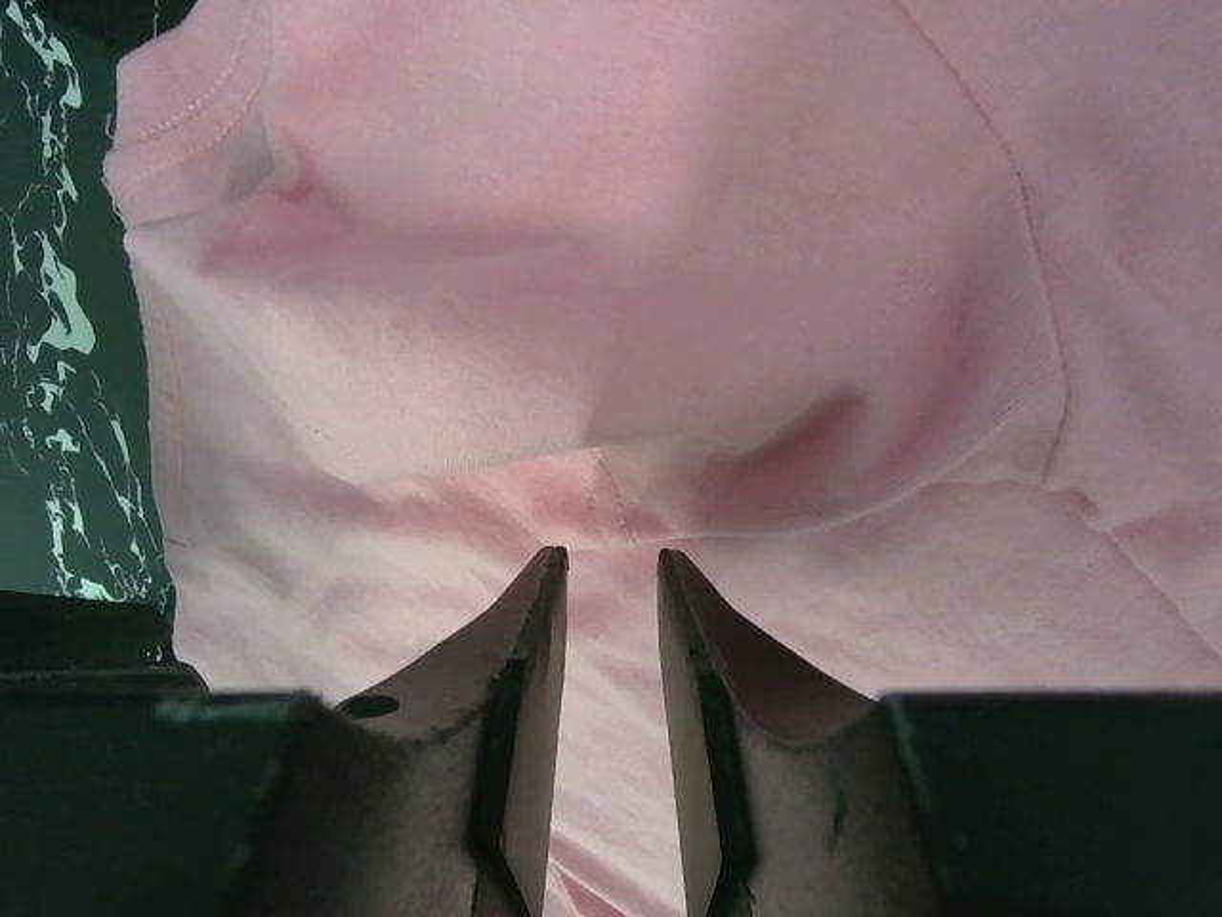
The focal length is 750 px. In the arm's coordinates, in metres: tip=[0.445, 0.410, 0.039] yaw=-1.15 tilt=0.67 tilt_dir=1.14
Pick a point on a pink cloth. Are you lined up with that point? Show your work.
Pink cloth: at (821, 297)
Going straight down, the gripper lands at: (650, 525)
Gap right in the picture ~ 0.034 m
Gap up in the picture ~ 0.053 m
Picture right, in the arm's axes = (cos(yaw), sin(yaw)) = (cos(-1.15), sin(-1.15)) = (0.408, -0.913)
Picture up, in the arm's axes = (-sin(yaw), cos(yaw)) = (0.913, 0.408)
Move = gap right * picture right + gap up * picture up = 0.034 * (0.408, -0.913) + 0.053 * (0.913, 0.408) = (0.062, -0.009) m
Target = tip + move = (0.445, 0.410) + (0.062, -0.009) = (0.507, 0.401) m
Distance to move = sqrt(0.062**2 + (-0.009)**2) = 0.063 m
Lined up (within 0.02 m)? 0.063 >= 0.02, so no
